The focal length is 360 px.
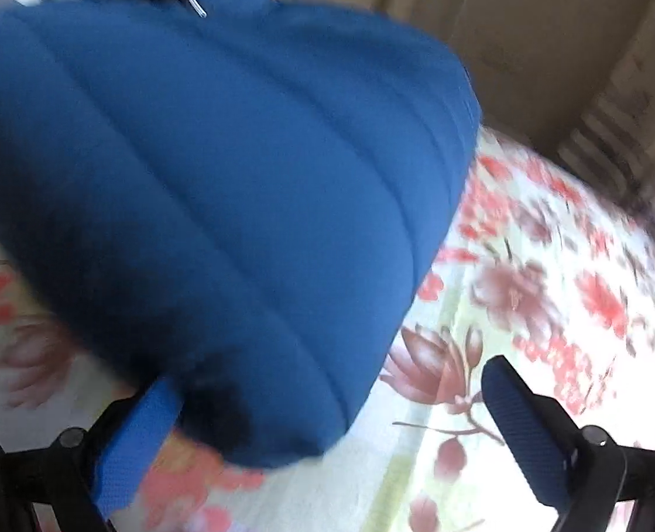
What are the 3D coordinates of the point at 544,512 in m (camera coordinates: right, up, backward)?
(0.111, -0.129, -0.129)

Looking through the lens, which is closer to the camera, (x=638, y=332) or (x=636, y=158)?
(x=638, y=332)

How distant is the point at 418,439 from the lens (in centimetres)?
15.2

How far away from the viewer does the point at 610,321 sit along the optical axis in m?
0.245

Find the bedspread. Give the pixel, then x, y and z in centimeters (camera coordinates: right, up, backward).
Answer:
(540, 343), at (14.3, -5.3, -21.0)

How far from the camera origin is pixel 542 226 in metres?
0.320

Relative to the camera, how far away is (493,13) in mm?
838

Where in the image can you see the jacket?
(218,180)

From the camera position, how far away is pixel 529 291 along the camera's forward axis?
0.244m

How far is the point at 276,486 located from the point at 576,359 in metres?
0.213

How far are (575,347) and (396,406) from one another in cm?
15.6

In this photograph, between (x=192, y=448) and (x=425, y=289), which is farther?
(x=425, y=289)

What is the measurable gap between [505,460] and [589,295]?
0.195 metres

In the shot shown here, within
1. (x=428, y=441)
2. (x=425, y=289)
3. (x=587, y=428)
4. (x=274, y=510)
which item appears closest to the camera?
(x=587, y=428)

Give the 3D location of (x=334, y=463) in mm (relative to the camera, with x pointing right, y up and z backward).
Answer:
(3, -84, -138)

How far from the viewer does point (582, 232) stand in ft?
1.122

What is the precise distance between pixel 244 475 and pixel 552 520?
15.8 cm

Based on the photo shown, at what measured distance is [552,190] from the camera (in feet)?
1.297

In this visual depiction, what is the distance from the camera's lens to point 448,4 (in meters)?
0.878
